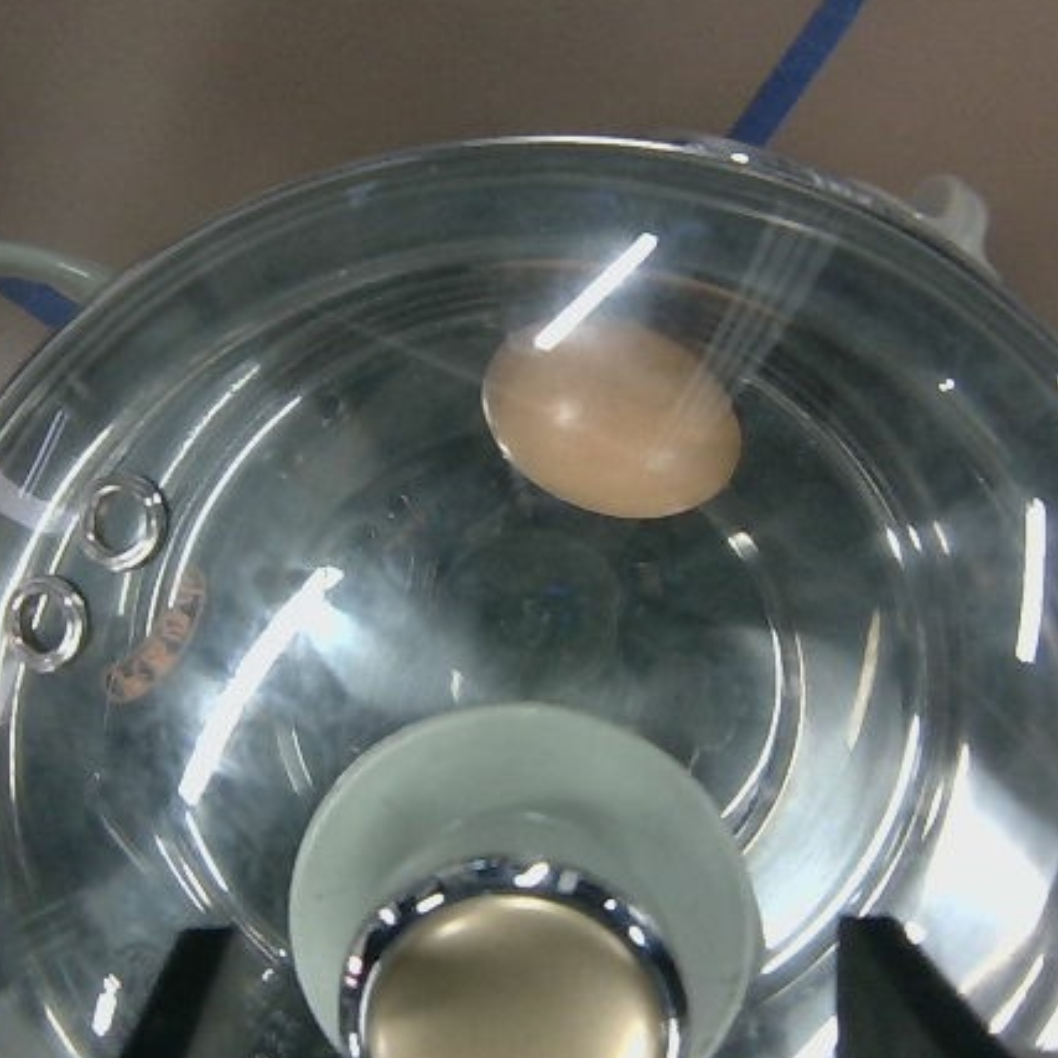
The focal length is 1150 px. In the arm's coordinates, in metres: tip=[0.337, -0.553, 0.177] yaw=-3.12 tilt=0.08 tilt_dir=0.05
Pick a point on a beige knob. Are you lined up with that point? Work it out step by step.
Beige knob: at (516, 1019)
Spot straight below the gripper: (533, 960)
Error right in the picture: about -0.002 m
Error up in the picture: about 0.003 m
Picture right, in the arm's axes = (cos(yaw), sin(yaw)) = (cos(-3.12), sin(-3.12)) = (-1.000, -0.022)
Picture up, in the arm's axes = (-sin(yaw), cos(yaw)) = (0.022, -1.000)
Move = error right * picture right + error up * picture up = -0.002 * (-1.000, -0.022) + 0.003 * (0.022, -1.000) = (0.002, -0.003) m
Target = tip + move = (0.337, -0.553) + (0.002, -0.003) = (0.339, -0.556) m
Distance to move = sqrt(0.002^2 + (-0.003)^2) = 0.004 m
Lined up (within 0.02 m)? 0.004 < 0.02, so yes
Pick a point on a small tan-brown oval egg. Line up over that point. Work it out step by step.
Small tan-brown oval egg: at (608, 415)
Spot straight below the gripper: (533, 960)
Error right in the picture: about 0.015 m
Error up in the picture: about 0.076 m
Picture right, in the arm's axes = (cos(yaw), sin(yaw)) = (cos(-3.12), sin(-3.12)) = (-1.000, -0.022)
Picture up, in the arm's axes = (-sin(yaw), cos(yaw)) = (0.022, -1.000)
Move = error right * picture right + error up * picture up = 0.015 * (-1.000, -0.022) + 0.076 * (0.022, -1.000) = (-0.013, -0.076) m
Target = tip + move = (0.337, -0.553) + (-0.013, -0.076) = (0.324, -0.629) m
Distance to move = sqrt((-0.013)^2 + (-0.076)^2) = 0.077 m
Lined up already (within 0.02 m)? 0.077 >= 0.02, so no
